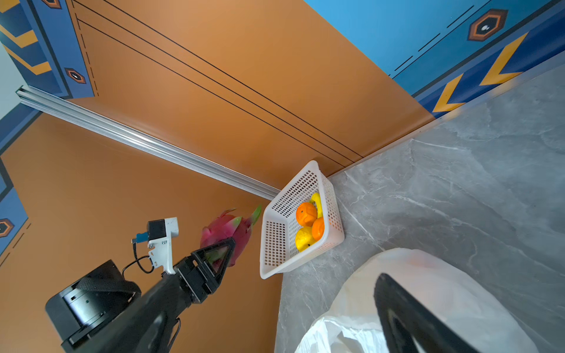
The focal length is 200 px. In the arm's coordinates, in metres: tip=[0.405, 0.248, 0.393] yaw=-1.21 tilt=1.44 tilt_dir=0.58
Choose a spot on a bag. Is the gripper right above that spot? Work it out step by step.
Bag: at (348, 335)
Going straight down, the gripper lands: right of the picture
Error right in the picture ≈ -0.133 m
Error up in the picture ≈ 0.020 m
Picture right, in the arm's axes = (cos(yaw), sin(yaw)) = (cos(-1.21), sin(-1.21)) = (0.353, -0.936)
Picture up, in the arm's axes = (-sin(yaw), cos(yaw)) = (0.936, 0.353)
Move = error right × picture right + error up × picture up = -0.133 × (0.353, -0.936) + 0.020 × (0.936, 0.353) = (-0.028, 0.132) m
Target = tip + move = (0.405, 0.248) + (-0.028, 0.132) = (0.377, 0.380) m
Distance to move = √((-0.028)² + 0.132²) = 0.135 m
Lined up (within 0.02 m)? 0.135 ≥ 0.02, so no
